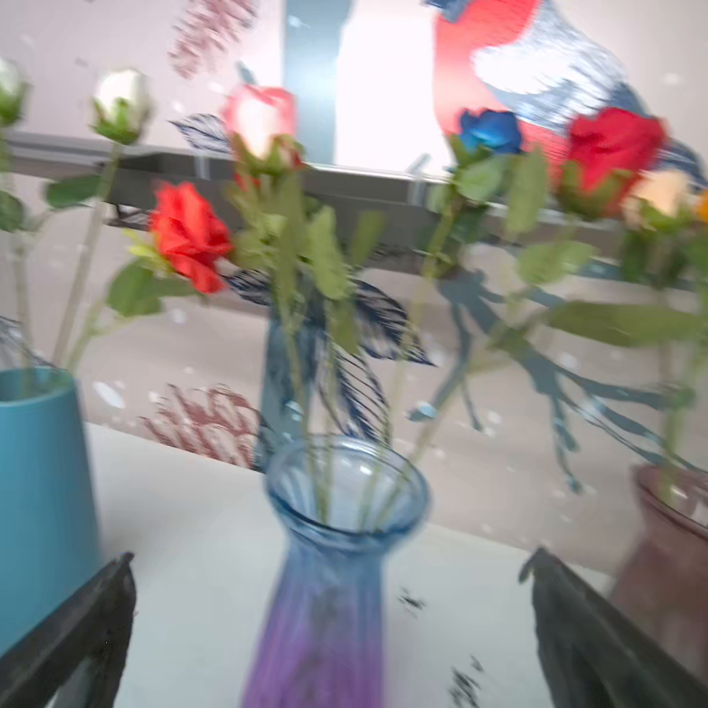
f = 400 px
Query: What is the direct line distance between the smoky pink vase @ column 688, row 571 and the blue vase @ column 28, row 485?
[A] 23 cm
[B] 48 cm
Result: [B] 48 cm
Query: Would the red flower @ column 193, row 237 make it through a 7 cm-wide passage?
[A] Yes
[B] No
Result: [A] Yes
